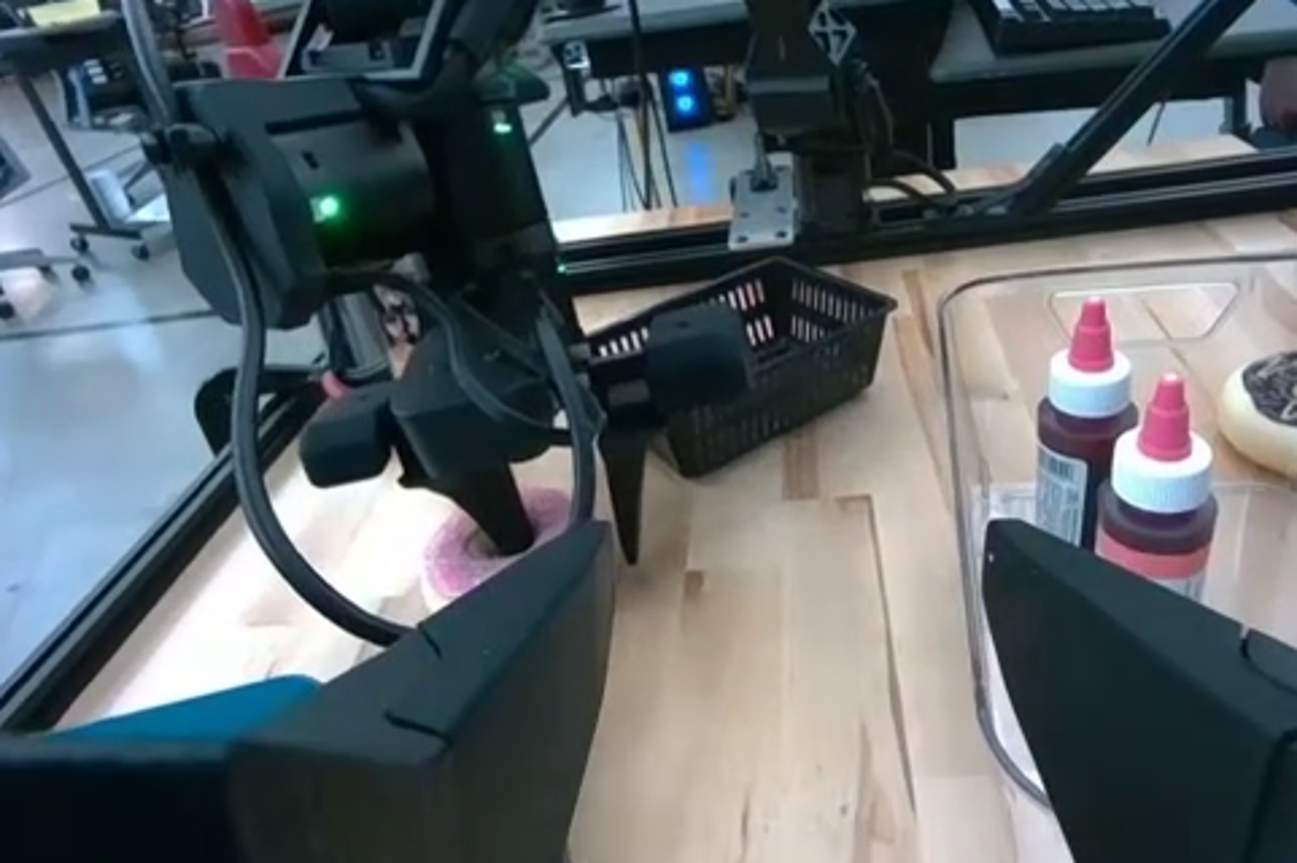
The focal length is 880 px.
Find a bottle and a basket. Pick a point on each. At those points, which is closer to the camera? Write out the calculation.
Bottle: at (1158, 494), depth ≈ 25.7 cm
Basket: at (780, 300), depth ≈ 54.8 cm
Depths: 25.7 < 54.8
Closer: bottle
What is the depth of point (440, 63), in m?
0.292
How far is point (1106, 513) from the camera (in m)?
0.275
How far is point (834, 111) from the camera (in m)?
0.588
